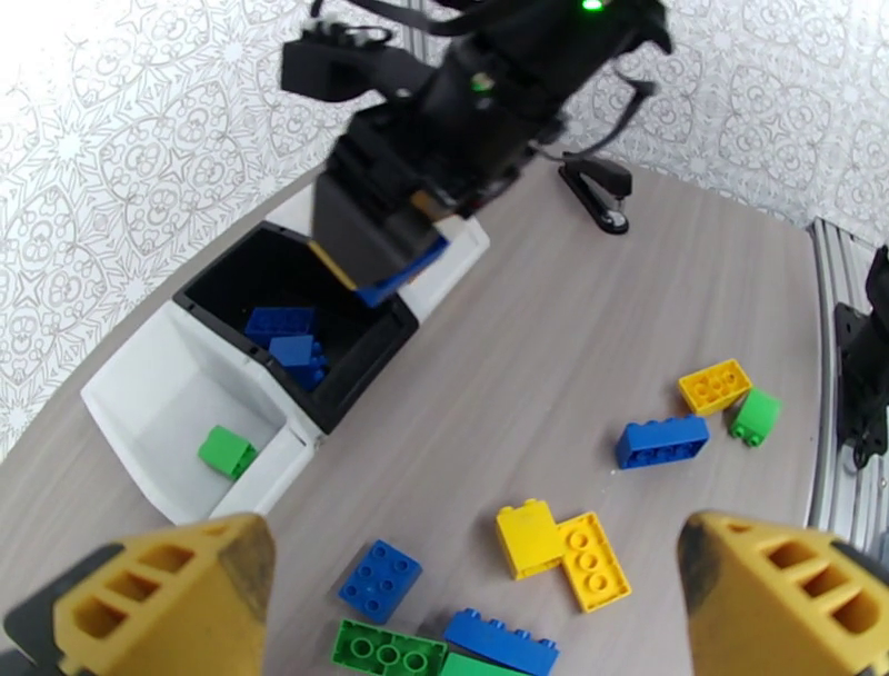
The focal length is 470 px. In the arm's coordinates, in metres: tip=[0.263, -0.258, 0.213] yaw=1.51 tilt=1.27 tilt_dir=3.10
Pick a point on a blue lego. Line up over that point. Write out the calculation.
Blue lego: pixel (387, 574)
Going straight down, the gripper lands at: (480, 634)
Error right in the picture ≈ -0.056 m
Error up in the picture ≈ 0.040 m
Picture right, in the arm's axes = (cos(yaw), sin(yaw)) = (cos(1.51), sin(1.51)) = (0.061, 0.998)
Picture up, in the arm's axes = (-sin(yaw), cos(yaw)) = (-0.998, 0.061)
Move = error right * picture right + error up * picture up = -0.056 * (0.061, 0.998) + 0.040 * (-0.998, 0.061) = (-0.043, -0.053) m
New position = tip + move = (0.263, -0.258) + (-0.043, -0.053) = (0.220, -0.311) m
Distance to move = sqrt((-0.043)^2 + (-0.053)^2) = 0.068 m
Lined up to begin with (within 0.02 m)? 0.068 >= 0.02, so no
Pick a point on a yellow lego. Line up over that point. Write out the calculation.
Yellow lego: pixel (715, 388)
Going straight down, the gripper lands at: (480, 634)
Error right in the picture ≈ 0.195 m
Error up in the picture ≈ 0.171 m
Picture right, in the arm's axes = (cos(yaw), sin(yaw)) = (cos(1.51), sin(1.51)) = (0.061, 0.998)
Picture up, in the arm's axes = (-sin(yaw), cos(yaw)) = (-0.998, 0.061)
Move = error right * picture right + error up * picture up = 0.195 * (0.061, 0.998) + 0.171 * (-0.998, 0.061) = (-0.159, 0.205) m
New position = tip + move = (0.263, -0.258) + (-0.159, 0.205) = (0.104, -0.053) m
Distance to move = sqrt((-0.159)^2 + 0.205^2) = 0.259 m
Lined up to begin with (within 0.02 m)? 0.259 >= 0.02, so no
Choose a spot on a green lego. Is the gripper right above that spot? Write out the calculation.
Green lego: pixel (227, 451)
Going straight down, the gripper lands at: (480, 634)
Error right in the picture ≈ -0.189 m
Error up in the picture ≈ 0.120 m
Picture right, in the arm's axes = (cos(yaw), sin(yaw)) = (cos(1.51), sin(1.51)) = (0.061, 0.998)
Picture up, in the arm's axes = (-sin(yaw), cos(yaw)) = (-0.998, 0.061)
Move = error right * picture right + error up * picture up = -0.189 * (0.061, 0.998) + 0.120 * (-0.998, 0.061) = (-0.131, -0.181) m
New position = tip + move = (0.263, -0.258) + (-0.131, -0.181) = (0.132, -0.439) m
Distance to move = sqrt((-0.131)^2 + (-0.181)^2) = 0.223 m
Lined up (within 0.02 m)? 0.223 >= 0.02, so no
